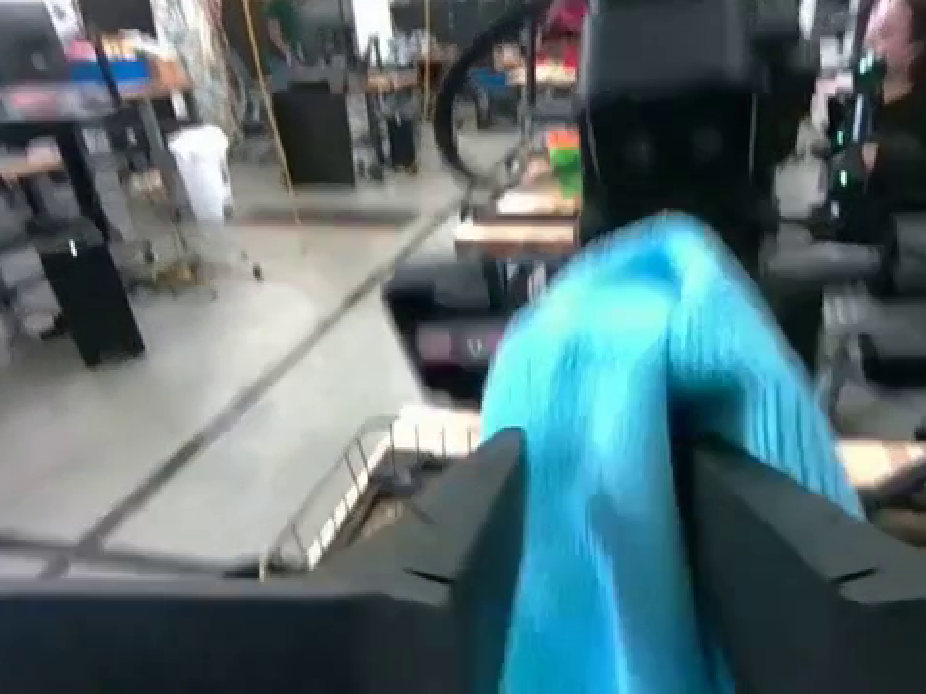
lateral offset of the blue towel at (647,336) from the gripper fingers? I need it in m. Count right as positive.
0.005

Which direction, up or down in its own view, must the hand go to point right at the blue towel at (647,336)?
up

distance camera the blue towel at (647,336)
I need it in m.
0.104

